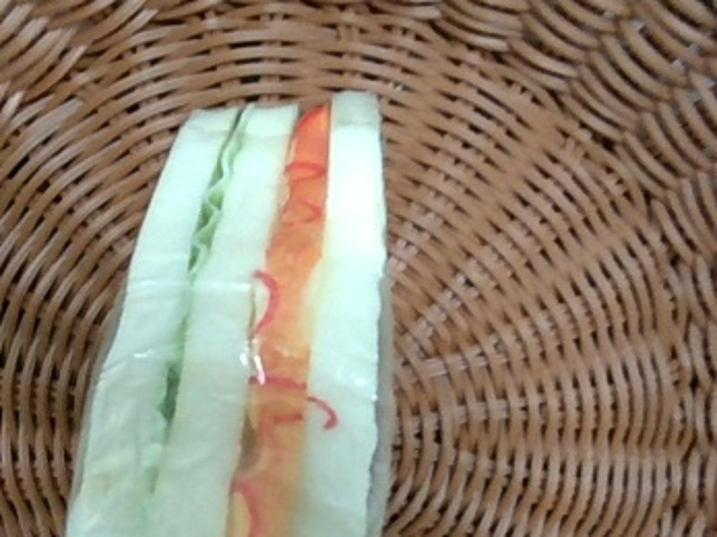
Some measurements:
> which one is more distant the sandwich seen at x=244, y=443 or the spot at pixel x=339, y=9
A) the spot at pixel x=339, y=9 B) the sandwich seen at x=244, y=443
A
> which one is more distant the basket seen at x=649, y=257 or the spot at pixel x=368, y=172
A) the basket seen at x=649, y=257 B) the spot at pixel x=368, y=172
A
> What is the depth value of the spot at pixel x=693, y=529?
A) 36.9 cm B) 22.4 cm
B
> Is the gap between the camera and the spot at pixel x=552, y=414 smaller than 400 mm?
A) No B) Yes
B
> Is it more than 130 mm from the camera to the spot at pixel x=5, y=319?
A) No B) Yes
B
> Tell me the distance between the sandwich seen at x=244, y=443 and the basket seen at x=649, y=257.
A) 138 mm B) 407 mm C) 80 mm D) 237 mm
A
